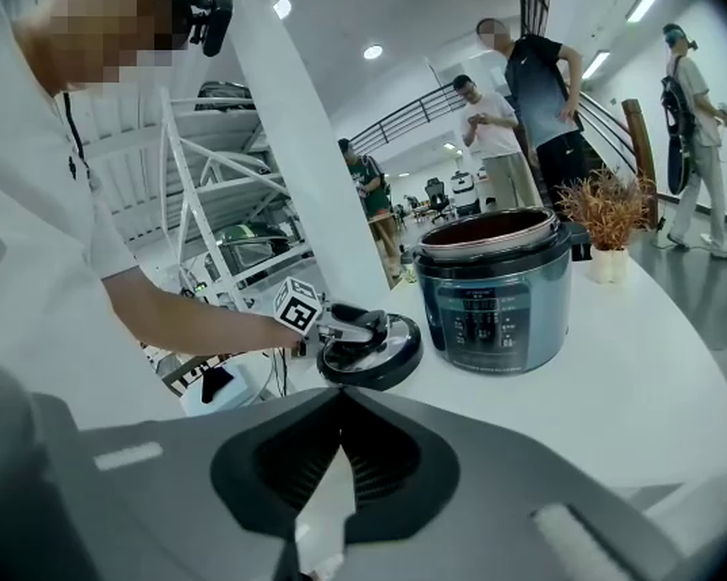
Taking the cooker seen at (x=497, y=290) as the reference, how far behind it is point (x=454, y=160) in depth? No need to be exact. 525 centimeters
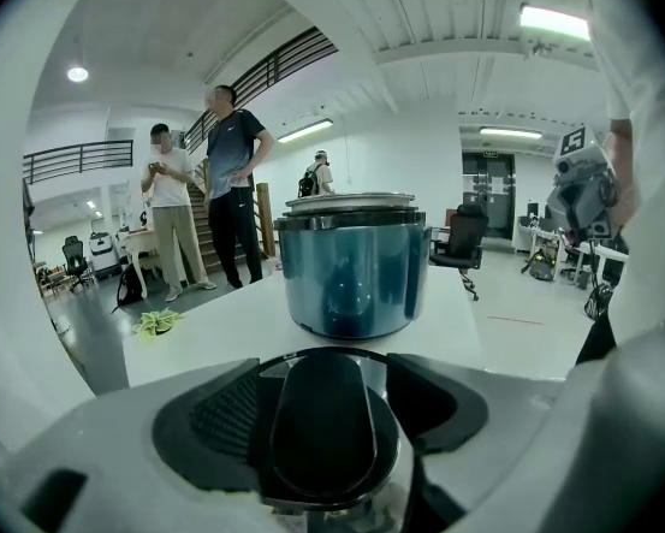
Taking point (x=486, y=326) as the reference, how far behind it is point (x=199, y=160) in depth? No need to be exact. 243 centimeters
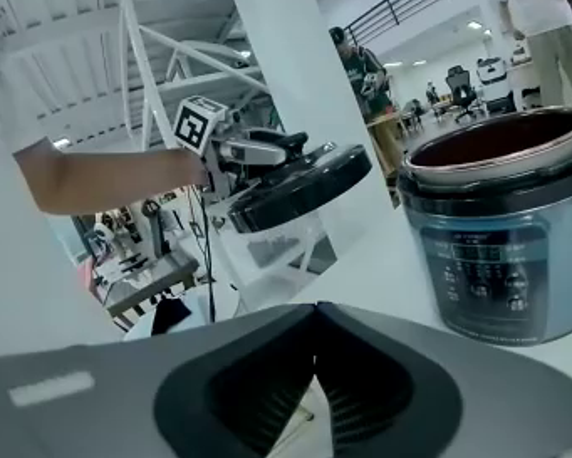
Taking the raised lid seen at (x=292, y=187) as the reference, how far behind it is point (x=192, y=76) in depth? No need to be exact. 66 centimeters
